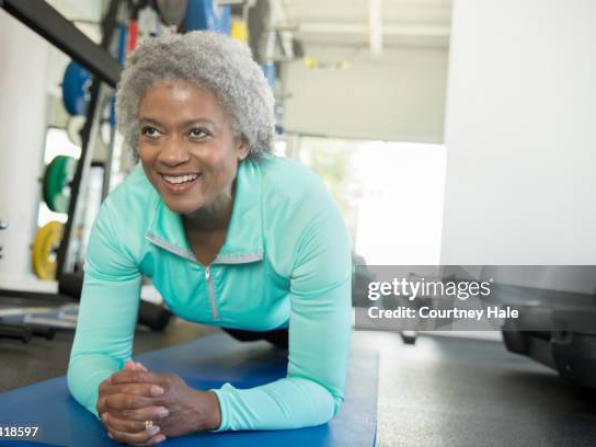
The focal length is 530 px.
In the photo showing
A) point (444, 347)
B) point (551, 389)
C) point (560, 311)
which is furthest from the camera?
point (444, 347)

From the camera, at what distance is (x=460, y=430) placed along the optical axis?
126cm

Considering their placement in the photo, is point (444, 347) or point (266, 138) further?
point (444, 347)

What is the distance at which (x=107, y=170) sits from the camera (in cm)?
328

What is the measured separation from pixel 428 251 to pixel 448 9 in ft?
2.49

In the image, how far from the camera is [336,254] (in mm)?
995

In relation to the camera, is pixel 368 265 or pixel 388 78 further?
pixel 388 78

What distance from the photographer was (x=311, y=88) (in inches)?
212

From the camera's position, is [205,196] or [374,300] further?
[374,300]

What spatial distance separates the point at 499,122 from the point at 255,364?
0.99 metres

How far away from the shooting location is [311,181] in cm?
110

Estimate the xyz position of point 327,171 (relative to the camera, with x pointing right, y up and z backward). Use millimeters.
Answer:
(273, 490, -5017)

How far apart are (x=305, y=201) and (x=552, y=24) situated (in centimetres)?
74

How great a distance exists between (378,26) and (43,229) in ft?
8.88

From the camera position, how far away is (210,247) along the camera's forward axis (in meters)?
1.09

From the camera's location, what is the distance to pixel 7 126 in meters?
3.59

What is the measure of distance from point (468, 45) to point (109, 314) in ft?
3.37

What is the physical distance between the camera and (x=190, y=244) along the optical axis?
3.58ft

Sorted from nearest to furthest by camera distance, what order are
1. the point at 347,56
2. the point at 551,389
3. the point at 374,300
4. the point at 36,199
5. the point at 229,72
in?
1. the point at 229,72
2. the point at 374,300
3. the point at 551,389
4. the point at 36,199
5. the point at 347,56

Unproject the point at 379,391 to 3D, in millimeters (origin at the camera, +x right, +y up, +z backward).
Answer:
(255, -525, -1666)

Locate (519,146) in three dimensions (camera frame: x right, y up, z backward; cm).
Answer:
(53, 18, -127)

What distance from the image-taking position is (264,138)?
1.09 m

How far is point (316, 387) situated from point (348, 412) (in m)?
0.20
